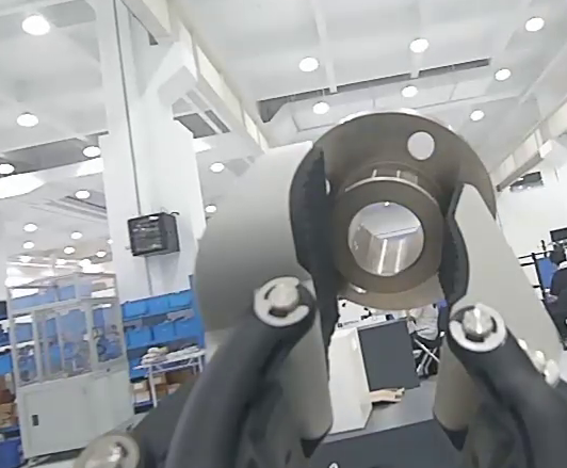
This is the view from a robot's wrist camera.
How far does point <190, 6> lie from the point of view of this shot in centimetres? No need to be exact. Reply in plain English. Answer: Point <190, 6> appears at a camera distance of 607cm.
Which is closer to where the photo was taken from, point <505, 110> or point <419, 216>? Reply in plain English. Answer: Of point <419, 216> and point <505, 110>, the one nearer the lens is point <419, 216>.
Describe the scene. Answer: A gripper with two pale fingers and dark linkages holds a round metal part with a hole through its center. Behind it is a bright, high-ceilinged industrial space with white columns and many round ceiling lights. Blue bins, shelving and a tall cabinet with clear panels stand on the left.
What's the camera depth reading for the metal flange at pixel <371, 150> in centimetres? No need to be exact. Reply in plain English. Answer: From the viewpoint of this photo, the metal flange at pixel <371, 150> is 13cm away.
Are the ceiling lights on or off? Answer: The ceiling lights are on.
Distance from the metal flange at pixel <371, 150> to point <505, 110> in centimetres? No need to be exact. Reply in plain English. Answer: Between point <505, 110> and the metal flange at pixel <371, 150>, the distance is 892cm.
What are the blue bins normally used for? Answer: They are normally used for storing and sorting parts or small items.
